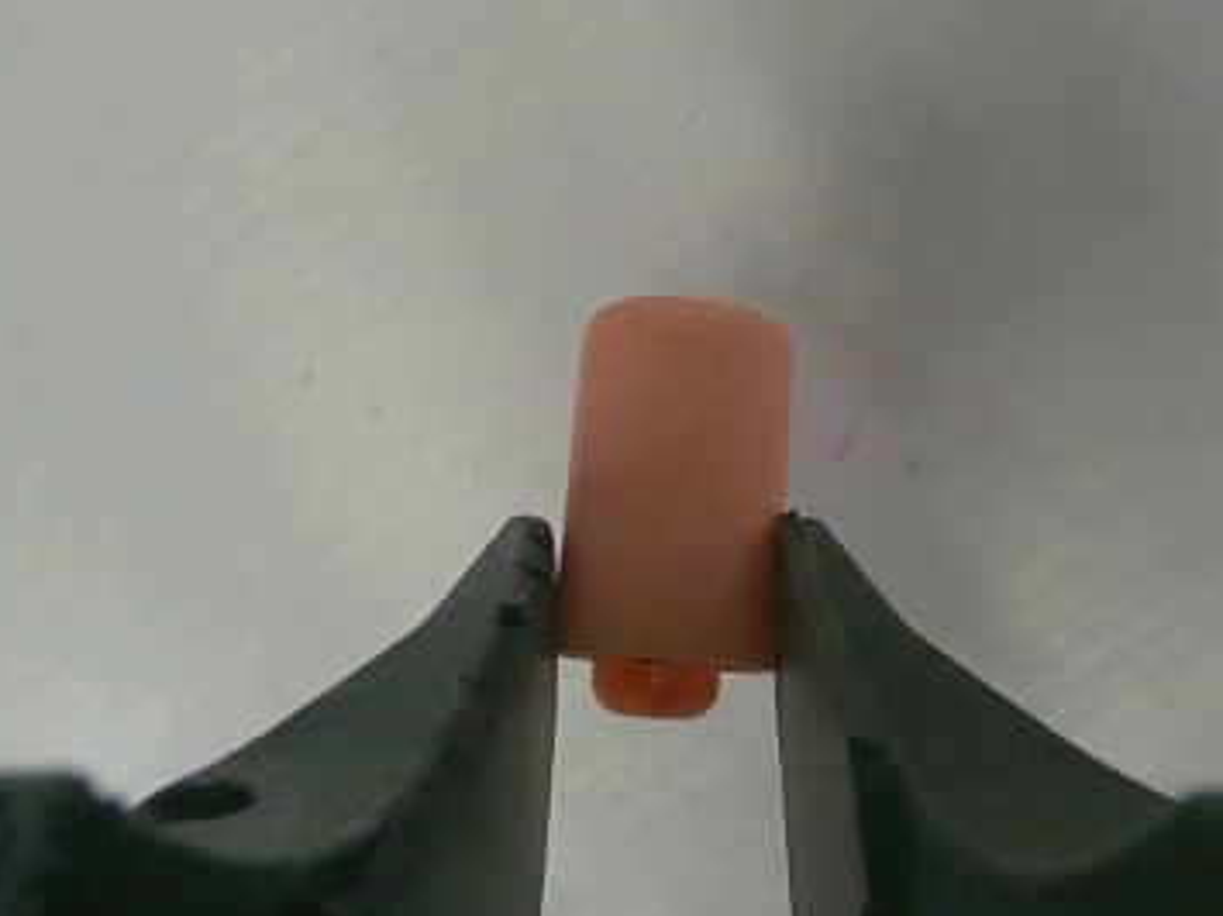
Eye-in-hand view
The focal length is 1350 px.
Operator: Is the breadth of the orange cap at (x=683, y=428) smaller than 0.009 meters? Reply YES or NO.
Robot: NO
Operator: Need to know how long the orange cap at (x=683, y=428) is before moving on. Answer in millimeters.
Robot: approximately 44 millimeters
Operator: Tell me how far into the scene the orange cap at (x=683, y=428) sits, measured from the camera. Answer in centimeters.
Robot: approximately 14.1 centimeters
